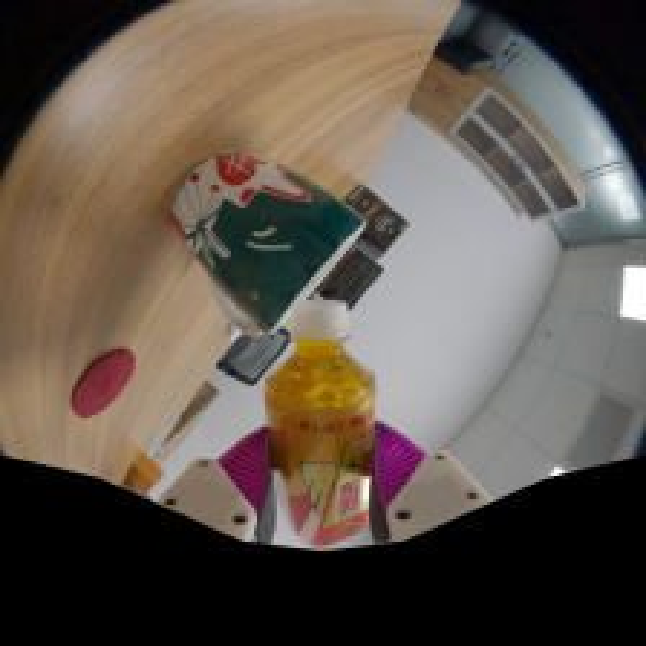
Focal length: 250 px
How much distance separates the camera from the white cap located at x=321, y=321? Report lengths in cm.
Estimated at 10.9 centimeters.
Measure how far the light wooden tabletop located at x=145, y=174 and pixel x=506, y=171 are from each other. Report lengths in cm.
Just about 245.3 centimeters.
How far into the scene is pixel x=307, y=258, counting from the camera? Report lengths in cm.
Pixel x=307, y=258 sits about 10.0 centimeters away.
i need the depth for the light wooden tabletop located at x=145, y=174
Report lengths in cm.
I'd estimate 8.1 centimeters.
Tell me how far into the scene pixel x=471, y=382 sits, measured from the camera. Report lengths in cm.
Around 187.4 centimeters.
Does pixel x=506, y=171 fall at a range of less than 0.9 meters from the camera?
no
